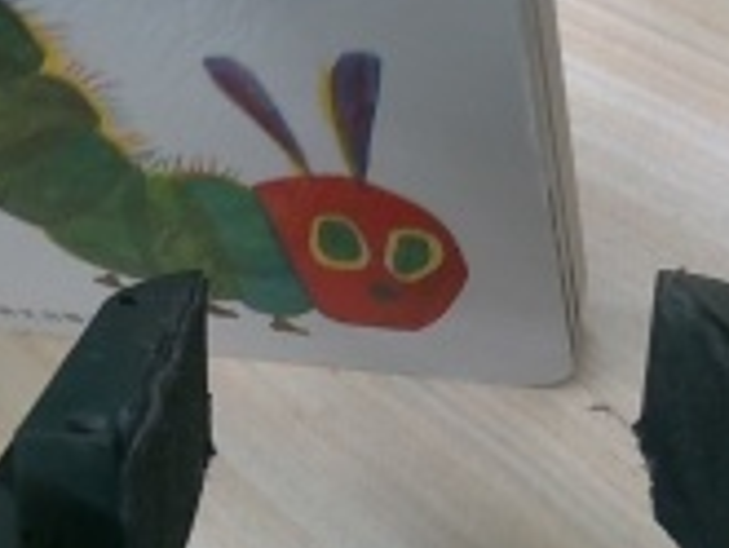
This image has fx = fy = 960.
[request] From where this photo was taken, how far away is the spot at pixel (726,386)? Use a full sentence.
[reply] From where the picture was taken, the spot at pixel (726,386) is about 83 millimeters away.
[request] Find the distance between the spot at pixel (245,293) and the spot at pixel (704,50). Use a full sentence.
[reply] A string stretched from the spot at pixel (245,293) to the spot at pixel (704,50) would measure 100 millimeters.
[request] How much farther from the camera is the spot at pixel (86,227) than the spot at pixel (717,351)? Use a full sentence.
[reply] The depth of the spot at pixel (86,227) minus the depth of the spot at pixel (717,351) comes out to 64 millimeters.
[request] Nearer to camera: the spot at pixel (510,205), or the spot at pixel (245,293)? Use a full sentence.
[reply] Between the spot at pixel (510,205) and the spot at pixel (245,293), the lens is nearest to the spot at pixel (510,205).
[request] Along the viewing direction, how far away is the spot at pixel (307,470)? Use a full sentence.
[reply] The spot at pixel (307,470) is at a depth of 168 millimeters.
